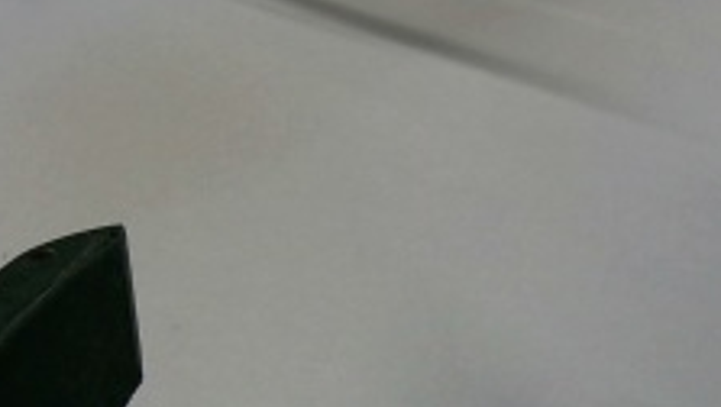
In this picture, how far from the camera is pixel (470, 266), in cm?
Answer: 17.2 centimetres
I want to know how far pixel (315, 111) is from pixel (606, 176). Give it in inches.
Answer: 4.1 inches
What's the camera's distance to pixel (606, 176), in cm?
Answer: 18.0 centimetres
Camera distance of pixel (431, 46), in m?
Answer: 0.249 metres
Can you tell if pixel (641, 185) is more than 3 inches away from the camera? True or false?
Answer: true
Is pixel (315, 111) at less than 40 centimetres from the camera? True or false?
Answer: true
